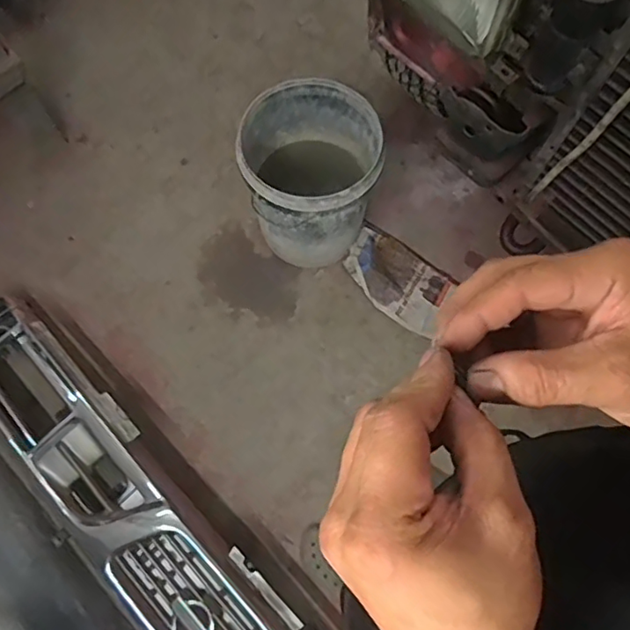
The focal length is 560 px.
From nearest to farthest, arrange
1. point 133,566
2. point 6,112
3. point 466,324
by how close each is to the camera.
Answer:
point 466,324
point 133,566
point 6,112

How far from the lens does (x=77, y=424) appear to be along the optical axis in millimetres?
1171

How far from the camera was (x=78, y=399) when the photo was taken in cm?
118.6

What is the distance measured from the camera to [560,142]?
0.84 metres

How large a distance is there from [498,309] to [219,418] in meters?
1.21

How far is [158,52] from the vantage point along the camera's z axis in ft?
6.04

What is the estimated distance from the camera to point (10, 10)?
1906 millimetres

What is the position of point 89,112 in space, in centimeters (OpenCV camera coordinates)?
(-69.2, -62.1, 174.1)

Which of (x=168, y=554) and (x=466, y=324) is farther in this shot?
(x=168, y=554)

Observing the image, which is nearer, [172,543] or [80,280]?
[172,543]

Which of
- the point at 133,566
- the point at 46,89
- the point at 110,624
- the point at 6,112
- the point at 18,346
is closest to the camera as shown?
the point at 133,566

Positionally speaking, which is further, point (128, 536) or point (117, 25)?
point (117, 25)

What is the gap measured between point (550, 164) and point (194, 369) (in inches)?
37.23

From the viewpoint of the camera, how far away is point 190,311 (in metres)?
1.48

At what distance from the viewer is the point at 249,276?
4.963 ft

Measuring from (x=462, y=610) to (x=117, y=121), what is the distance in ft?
5.97

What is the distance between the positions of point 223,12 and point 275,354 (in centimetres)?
120.9

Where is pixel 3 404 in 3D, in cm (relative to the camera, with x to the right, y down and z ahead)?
(-69.7, 20.1, 126.9)

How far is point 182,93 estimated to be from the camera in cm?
177.1

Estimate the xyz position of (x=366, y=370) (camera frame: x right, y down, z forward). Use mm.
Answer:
(131, 143, 1427)

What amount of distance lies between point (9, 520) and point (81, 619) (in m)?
0.24

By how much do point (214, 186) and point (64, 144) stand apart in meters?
0.44

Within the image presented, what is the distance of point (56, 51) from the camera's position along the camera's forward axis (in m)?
1.83
